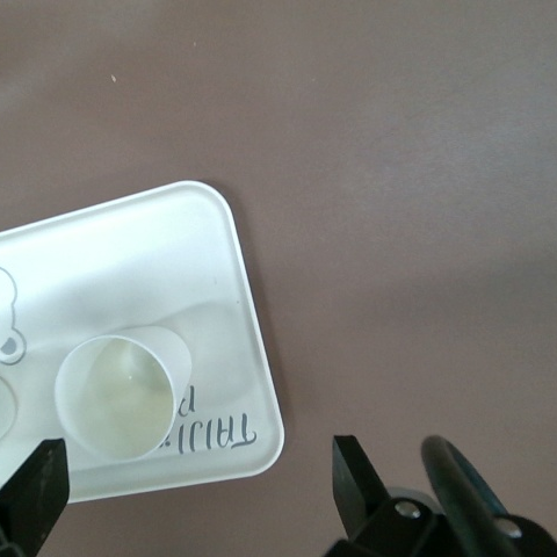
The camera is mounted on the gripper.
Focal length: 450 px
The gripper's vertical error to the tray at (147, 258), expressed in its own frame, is 56 millimetres up.
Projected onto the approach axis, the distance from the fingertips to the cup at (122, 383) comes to 170 millimetres.
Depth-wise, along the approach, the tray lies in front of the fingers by 180 millimetres.
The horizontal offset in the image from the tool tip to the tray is 48 millimetres to the left.
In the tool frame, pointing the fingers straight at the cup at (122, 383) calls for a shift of 68 millimetres to the left and 37 millimetres down.
